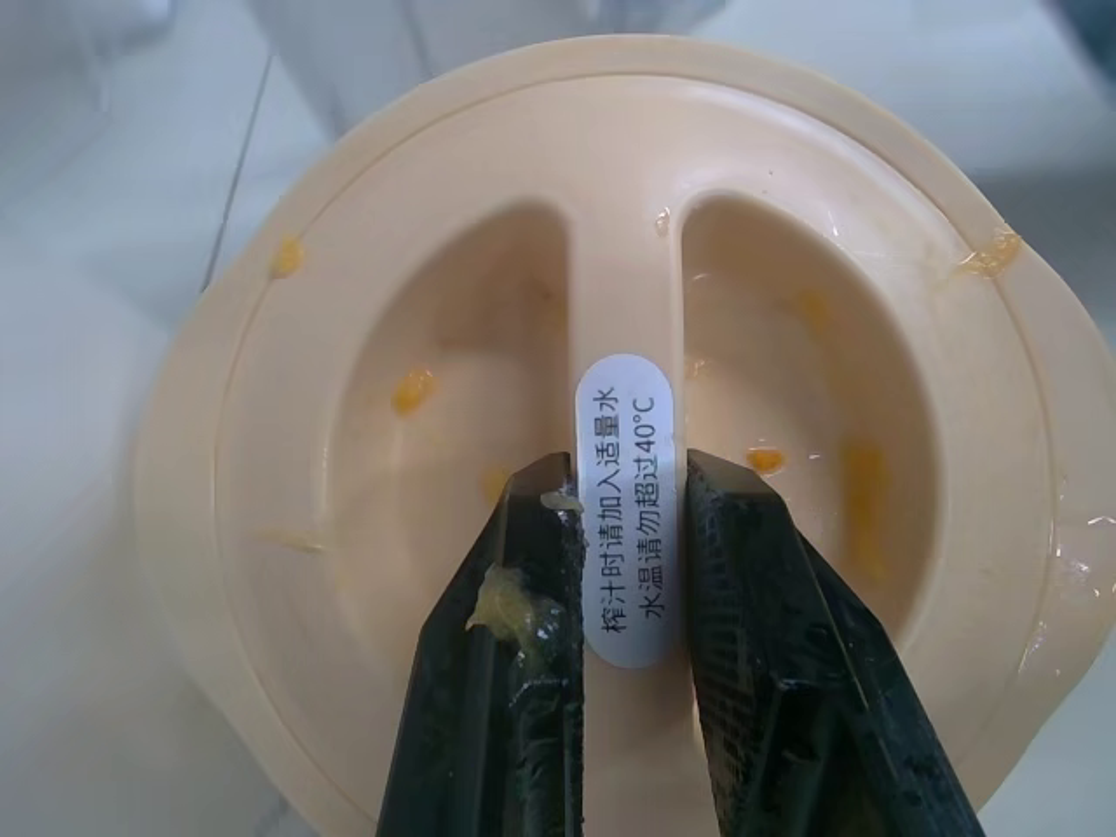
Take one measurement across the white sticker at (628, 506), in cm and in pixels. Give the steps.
True size: about 4.1 cm
Opposite edges: (621, 354), (636, 668)
Apparent size = sqrt((636 - 621)^2 + (668 - 354)^2) = 314 px
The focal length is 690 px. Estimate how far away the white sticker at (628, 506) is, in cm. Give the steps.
Distance from the camera = focal length * true size / apparent size = 690 * 4.1 / 314 = 9.0 cm
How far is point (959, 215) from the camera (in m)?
0.10
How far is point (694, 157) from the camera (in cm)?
10.3
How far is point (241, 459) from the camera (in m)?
0.10
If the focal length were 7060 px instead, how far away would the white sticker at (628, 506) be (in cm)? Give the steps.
Distance from the camera = focal length * true size / apparent size = 7060 * 4.1 / 314 = 92.2 cm
